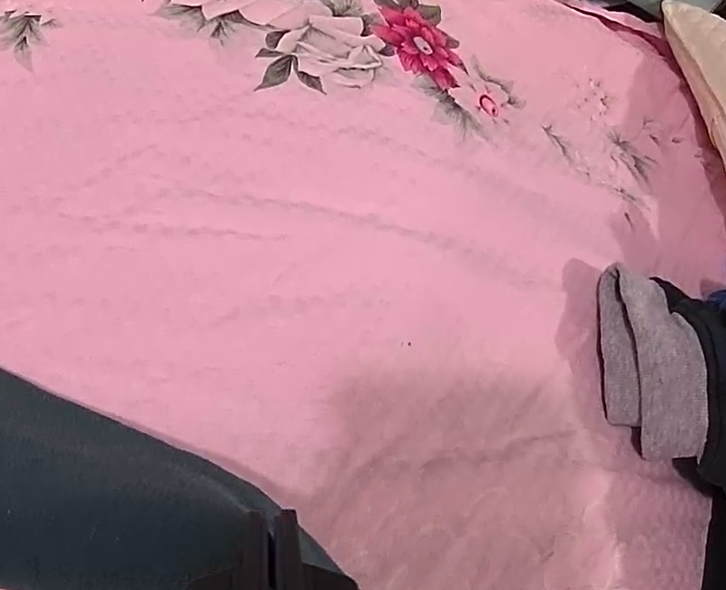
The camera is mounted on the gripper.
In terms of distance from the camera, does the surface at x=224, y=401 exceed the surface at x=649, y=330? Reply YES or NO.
NO.

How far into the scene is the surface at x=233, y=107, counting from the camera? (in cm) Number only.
26.3

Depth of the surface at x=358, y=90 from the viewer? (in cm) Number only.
30.7

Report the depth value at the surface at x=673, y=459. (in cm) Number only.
26.2

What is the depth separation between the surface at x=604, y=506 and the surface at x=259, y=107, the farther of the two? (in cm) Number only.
4.3

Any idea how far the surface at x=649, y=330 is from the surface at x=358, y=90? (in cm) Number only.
20.2

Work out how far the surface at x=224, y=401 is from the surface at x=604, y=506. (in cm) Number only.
17.6

